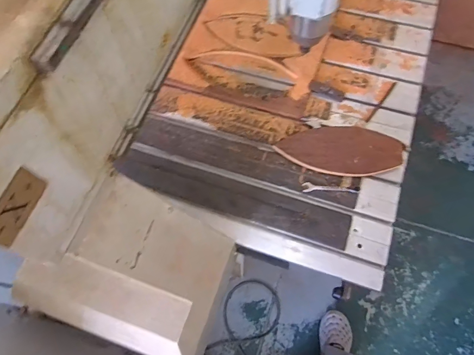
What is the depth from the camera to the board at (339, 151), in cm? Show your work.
Opposite edges: (273, 147), (405, 147)
True size across the view ≈ 30.9 cm
Size in pixels = 405 − 273 = 132 px
Focal length ≈ 360 px
Depth = focal length × true size ÷ size in pixels = 360 × 30.9 ÷ 132 = 84.3 cm
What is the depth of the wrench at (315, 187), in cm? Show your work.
Opposite edges: (302, 190), (358, 190)
True size across the view ≈ 12.9 cm
Size in pixels = 358 − 302 = 56 px
Depth = focal length × true size ÷ size in pixels = 360 × 12.9 ÷ 56 = 82.9 cm
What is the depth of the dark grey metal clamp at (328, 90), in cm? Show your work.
Opposite edges: (309, 85), (344, 99)
True size across the view ≈ 9.7 cm
Size in pixels = √((344 − 309)² + (99 − 85)²) = 38 px
Depth = focal length × true size ÷ size in pixels = 360 × 9.7 ÷ 38 = 91.9 cm
